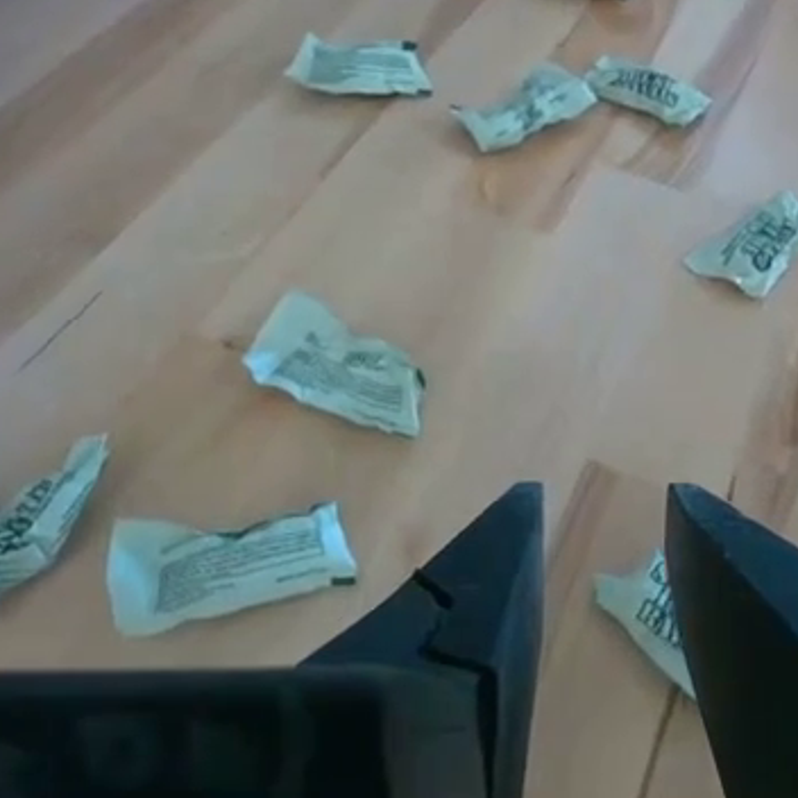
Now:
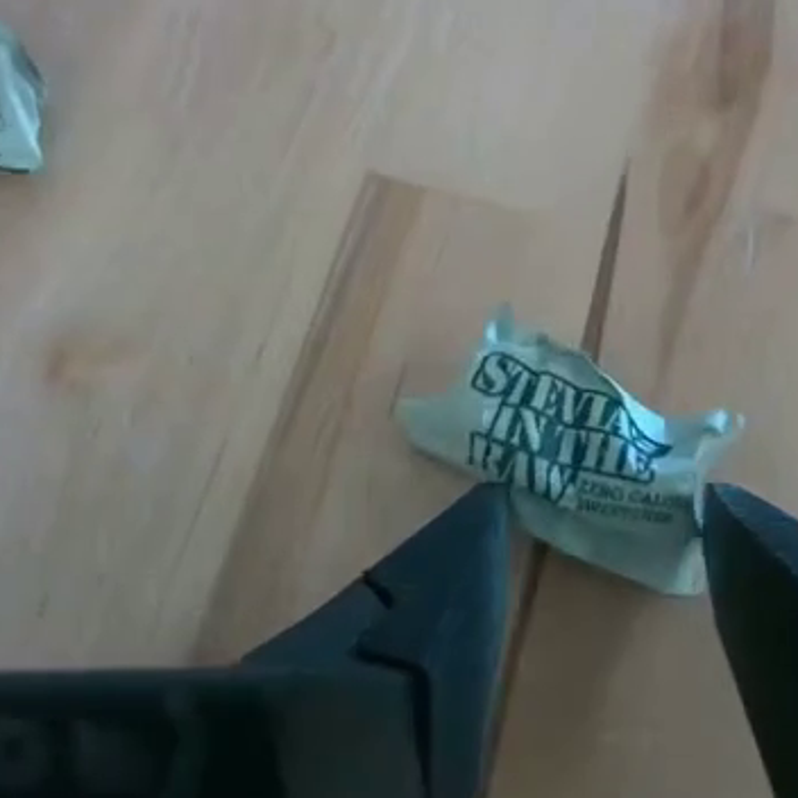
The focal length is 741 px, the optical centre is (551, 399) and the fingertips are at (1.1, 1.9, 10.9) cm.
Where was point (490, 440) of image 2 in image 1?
[655, 606]
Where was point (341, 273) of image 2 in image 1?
[571, 513]
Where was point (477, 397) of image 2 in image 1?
[652, 583]
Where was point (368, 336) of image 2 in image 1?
[584, 551]
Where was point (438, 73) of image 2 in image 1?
[629, 406]
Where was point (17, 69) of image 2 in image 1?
[415, 380]
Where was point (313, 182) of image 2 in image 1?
[558, 462]
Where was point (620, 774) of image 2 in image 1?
out of view
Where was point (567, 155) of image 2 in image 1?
[701, 462]
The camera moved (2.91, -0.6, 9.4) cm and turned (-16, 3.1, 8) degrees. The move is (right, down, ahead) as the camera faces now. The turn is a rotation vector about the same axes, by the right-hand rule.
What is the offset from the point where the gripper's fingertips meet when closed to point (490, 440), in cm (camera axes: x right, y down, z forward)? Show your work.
Match in image 1: (655, 606)
Lens distortion: small
Corrected for the turn = (655, 606) rotated by (16, -3.1, -8) degrees = (624, 381)
Parallax in x = 624 - 490 = 134 px
Pixels from centre = 624 - 551 = 73 px
Depth = (focal length * move right - pixels from centre * move ahead) / parallax = (741 * 2.91 - 73 * 9.4) / 134 = (2156.31 - 686.2) / 134 = 1470.11 / 134 = 11.0 cm
Right of the camera = (x - centre x) * depth / focal length = (490 - 551) * 11.0 / 741 = -0.9 cm
Down from the camera = (y - centre y) * depth / focal length = (440 - 399) * 11.0 / 741 = 0.6 cm
Offset = (right, down, depth) - fingertips = (-0.9, 0.6, 11.0) - (1.1, 1.9, 10.9) = (-2.0, -1.3, 0.1) cm
Would closing now pinch that exact spot? maybe
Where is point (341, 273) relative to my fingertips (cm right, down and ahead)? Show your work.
Match in image 1: (571, 513)
Lens distortion: small
Corrected for the turn = (571, 513) rotated by (16, -3.1, -8) degrees = (532, 304)
Parallax in x = 532 - 341 = 191 px
Pixels from centre = 532 - 551 = -19 px
Depth = (focal length * move right - pixels from centre * move ahead) / parallax = (741 * 2.91 - (-19) * 9.4) / 191 = (2156.31 - (-178.6)) / 191 = 2334.91 / 191 = 12.2 cm
Right of the camera = (x - centre x) * depth / focal length = (341 - 551) * 12.2 / 741 = -3.5 cm
Down from the camera = (y - centre y) * depth / focal length = (273 - 399) * 12.2 / 741 = -2.1 cm
Offset = (right, down, depth) - fingertips = (-3.5, -2.1, 12.2) - (1.1, 1.9, 10.9) = (-4.6, -4.0, 1.3) cm
Would closing now pinch that exact spot? no
